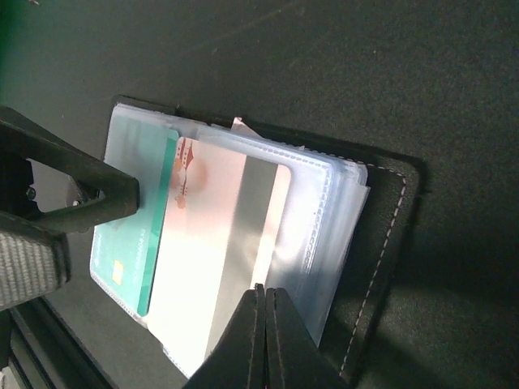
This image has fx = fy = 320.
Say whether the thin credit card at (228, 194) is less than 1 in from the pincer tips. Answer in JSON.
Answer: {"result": false}
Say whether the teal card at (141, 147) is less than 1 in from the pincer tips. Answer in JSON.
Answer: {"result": false}
